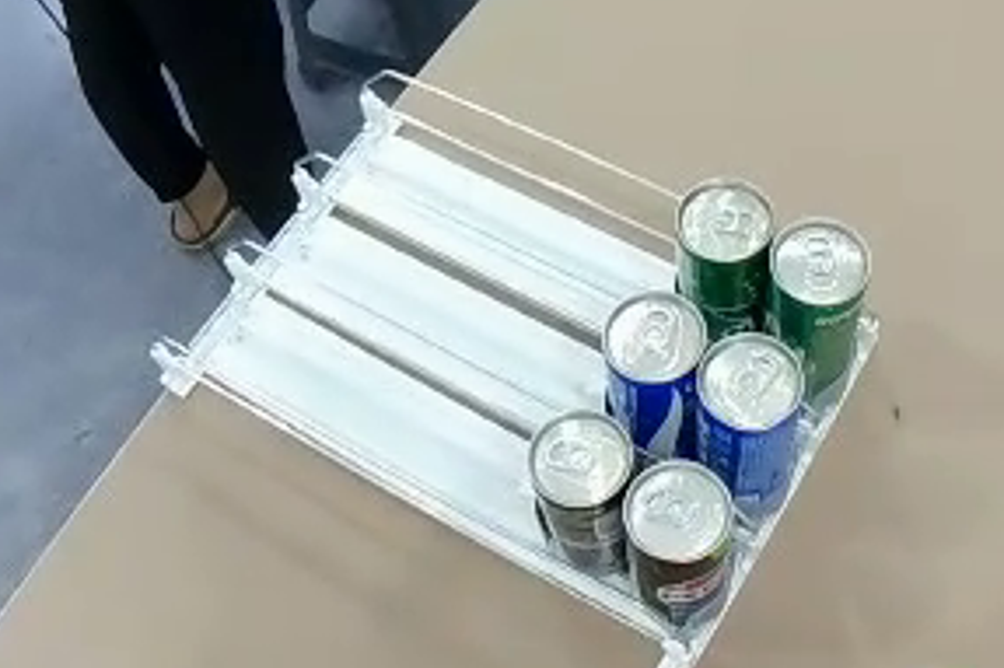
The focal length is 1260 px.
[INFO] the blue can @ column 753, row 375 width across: 0.047 m
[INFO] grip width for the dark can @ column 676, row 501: 0.046 m
